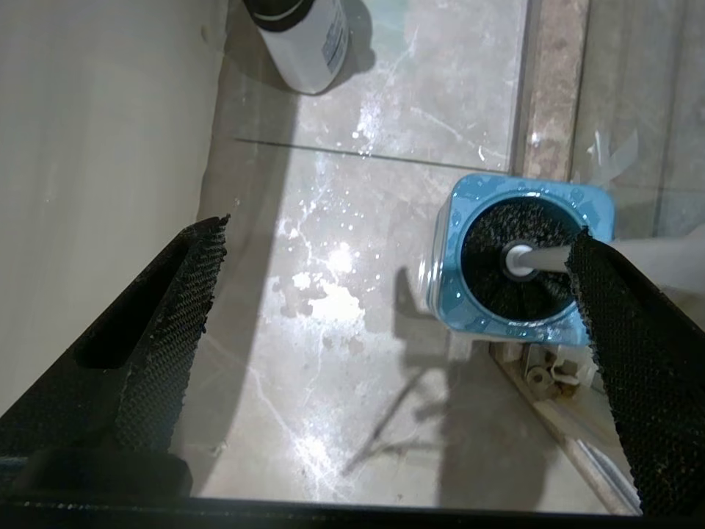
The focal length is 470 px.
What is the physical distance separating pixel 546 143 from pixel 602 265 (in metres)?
0.345

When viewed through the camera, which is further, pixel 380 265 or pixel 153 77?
pixel 380 265

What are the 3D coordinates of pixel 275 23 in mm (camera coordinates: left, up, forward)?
(55, 174, 341)

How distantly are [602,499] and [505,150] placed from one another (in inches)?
13.81

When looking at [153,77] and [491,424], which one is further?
[491,424]

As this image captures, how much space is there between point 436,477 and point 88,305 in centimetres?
35.5

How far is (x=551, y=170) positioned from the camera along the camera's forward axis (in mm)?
415

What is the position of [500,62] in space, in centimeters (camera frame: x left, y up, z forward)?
(-14.6, 19.8, 46.6)

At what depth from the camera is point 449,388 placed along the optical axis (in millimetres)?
472

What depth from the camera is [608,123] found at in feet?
1.342

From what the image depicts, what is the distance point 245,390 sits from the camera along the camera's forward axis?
48.2cm

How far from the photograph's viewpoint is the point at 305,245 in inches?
18.87

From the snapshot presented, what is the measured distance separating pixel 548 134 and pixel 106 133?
1.161 ft

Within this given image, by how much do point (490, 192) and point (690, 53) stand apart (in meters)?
0.298

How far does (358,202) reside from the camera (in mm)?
475

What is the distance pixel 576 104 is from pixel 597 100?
1.7cm

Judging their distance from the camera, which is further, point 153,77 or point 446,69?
point 446,69

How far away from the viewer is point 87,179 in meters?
0.311

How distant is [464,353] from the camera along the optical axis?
1.548 feet

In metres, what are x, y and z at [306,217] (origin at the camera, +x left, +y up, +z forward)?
(0.046, 0.048, 0.479)

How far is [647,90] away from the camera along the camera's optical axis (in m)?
0.431
